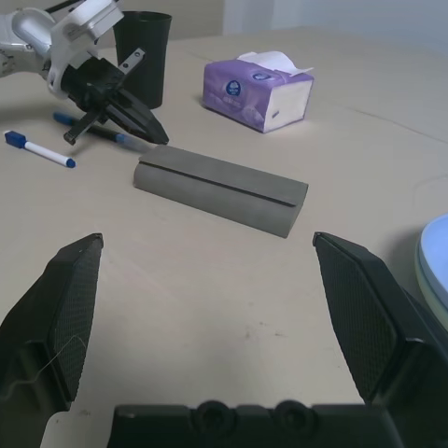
Question: What's the soft tissue wad seen at [265, 98]'s width in m? Leave out the unit.
Answer: 0.151

Question: Report the point-to-point distance between the black cup seen at [143, 30] and the soft tissue wad seen at [265, 98]. (in m) Leave out the unit.
Answer: 0.179

